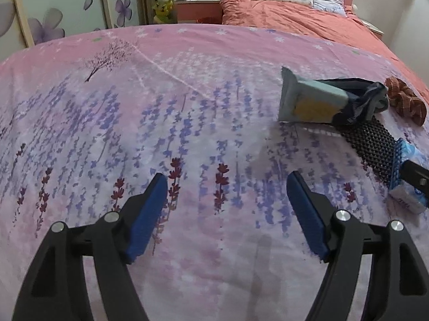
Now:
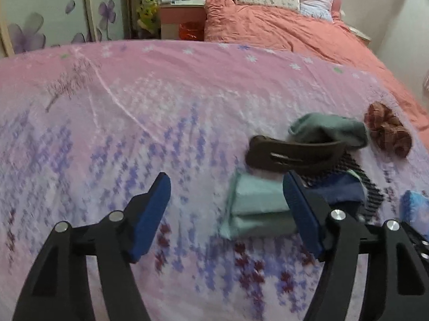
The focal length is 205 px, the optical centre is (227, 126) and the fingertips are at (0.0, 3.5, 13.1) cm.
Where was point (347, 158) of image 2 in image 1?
[372, 119]
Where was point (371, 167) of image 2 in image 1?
[393, 128]
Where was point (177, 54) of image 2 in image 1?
[211, 34]
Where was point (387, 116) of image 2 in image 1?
[402, 88]
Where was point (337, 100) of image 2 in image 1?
[358, 75]
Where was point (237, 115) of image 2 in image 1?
[275, 80]
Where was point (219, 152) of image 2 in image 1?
[264, 107]
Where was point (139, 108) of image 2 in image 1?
[185, 74]
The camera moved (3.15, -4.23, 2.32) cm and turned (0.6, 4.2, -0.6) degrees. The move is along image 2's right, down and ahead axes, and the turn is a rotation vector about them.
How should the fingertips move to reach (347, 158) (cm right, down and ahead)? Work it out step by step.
In image 1: (372, 119)
Lens distortion: too large to triangulate
Depth ≈ 20.1 cm
Right of the camera ≈ 13.5 cm
Down from the camera ≈ 3.6 cm
From the fingertips = (right, down, depth) - fingertips = (13.5, 3.6, 20.1) - (0.0, 3.5, 13.1) = (13.5, 0.1, 7.0) cm
Between the fingers? no
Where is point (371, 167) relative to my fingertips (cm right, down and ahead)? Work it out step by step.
In image 1: (393, 128)
Lens distortion: too large to triangulate
Depth ≈ 19.7 cm
Right of the camera ≈ 17.2 cm
Down from the camera ≈ 4.9 cm
From the fingertips = (right, down, depth) - fingertips = (17.2, 4.9, 19.7) - (0.0, 3.5, 13.1) = (17.2, 1.4, 6.6) cm
Between the fingers? no
